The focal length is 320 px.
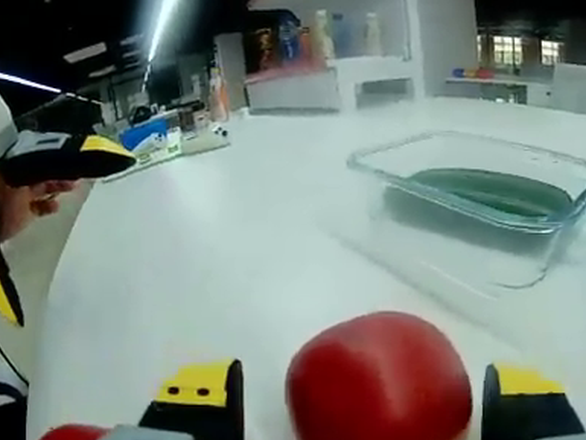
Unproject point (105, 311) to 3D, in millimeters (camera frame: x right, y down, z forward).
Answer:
(-166, 77, 236)

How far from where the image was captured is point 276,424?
12.9cm

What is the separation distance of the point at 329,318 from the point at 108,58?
718.8 centimetres

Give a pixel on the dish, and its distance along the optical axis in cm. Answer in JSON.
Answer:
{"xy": [468, 210], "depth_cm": 15.7}

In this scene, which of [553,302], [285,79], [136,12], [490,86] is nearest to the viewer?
[553,302]

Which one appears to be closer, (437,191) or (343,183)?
(437,191)

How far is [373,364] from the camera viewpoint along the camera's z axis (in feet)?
0.259

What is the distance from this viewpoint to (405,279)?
0.203 meters

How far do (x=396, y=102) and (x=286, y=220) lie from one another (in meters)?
0.877

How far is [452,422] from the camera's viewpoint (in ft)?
0.225

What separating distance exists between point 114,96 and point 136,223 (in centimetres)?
685.6

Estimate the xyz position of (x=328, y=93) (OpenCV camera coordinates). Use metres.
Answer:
(0.098, -0.391, 0.940)

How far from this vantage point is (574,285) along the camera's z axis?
0.145m

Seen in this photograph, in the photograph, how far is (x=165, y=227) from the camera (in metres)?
0.374

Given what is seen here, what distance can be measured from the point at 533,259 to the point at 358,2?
121.5cm

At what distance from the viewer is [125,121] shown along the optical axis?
235.42 inches

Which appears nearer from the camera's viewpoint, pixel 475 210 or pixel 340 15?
pixel 475 210

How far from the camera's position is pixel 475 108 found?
2.501ft
